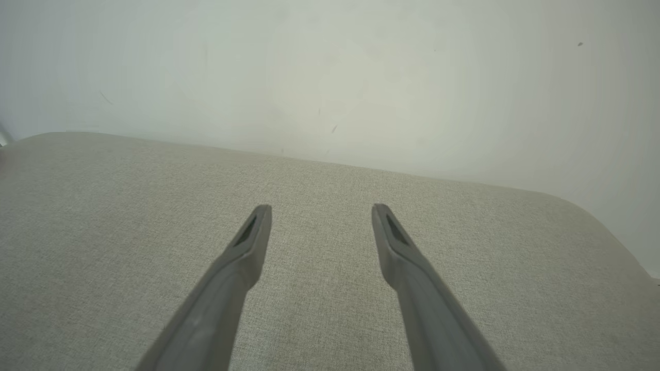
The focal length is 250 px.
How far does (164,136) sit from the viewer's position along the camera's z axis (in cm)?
60.7

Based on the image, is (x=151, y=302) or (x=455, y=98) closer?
(x=151, y=302)

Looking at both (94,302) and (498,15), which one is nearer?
(94,302)

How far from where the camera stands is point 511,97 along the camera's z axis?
16.56 inches

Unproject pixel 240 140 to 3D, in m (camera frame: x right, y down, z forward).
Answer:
(-0.202, -0.146, 0.573)

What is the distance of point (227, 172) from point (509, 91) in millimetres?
478

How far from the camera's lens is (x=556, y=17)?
0.348 metres

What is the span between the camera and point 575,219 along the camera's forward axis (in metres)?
0.334

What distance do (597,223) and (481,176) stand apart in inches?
8.13

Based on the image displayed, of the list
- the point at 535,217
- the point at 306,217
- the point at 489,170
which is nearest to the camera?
the point at 306,217

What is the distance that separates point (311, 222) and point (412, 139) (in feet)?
1.051

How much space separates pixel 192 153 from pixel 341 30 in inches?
12.58

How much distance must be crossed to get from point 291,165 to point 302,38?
0.754ft

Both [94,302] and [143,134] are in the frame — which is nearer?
[94,302]

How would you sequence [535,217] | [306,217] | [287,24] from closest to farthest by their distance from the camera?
[306,217]
[535,217]
[287,24]

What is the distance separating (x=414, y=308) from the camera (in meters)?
0.069

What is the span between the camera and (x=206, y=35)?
0.460 m

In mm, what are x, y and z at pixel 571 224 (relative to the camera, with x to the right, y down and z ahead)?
(321, 27, 321)

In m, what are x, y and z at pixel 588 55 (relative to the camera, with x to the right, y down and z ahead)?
(0.402, -0.231, 0.363)

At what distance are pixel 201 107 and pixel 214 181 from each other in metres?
0.304

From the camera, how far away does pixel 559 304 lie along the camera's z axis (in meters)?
0.222

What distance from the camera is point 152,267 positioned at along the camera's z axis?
0.226 metres

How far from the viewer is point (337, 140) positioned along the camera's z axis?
0.530m
